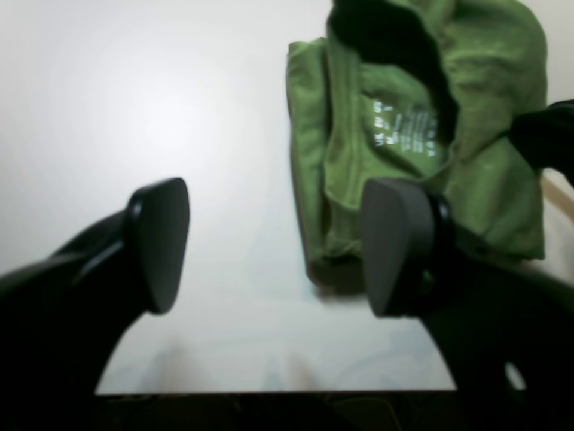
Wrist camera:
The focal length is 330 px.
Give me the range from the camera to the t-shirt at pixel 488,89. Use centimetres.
Looks like 22.4 cm.

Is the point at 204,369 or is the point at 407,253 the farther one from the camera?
The point at 204,369 is the farther one.

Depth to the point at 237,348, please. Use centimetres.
The camera is 19.2 cm from the point at 237,348.

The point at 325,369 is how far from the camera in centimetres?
Somewhere near 20.4 cm.

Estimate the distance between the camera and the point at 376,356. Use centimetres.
It's about 21.7 cm away.

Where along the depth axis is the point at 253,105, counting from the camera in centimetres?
Close to 23.4 cm.

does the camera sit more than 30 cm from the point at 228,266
No

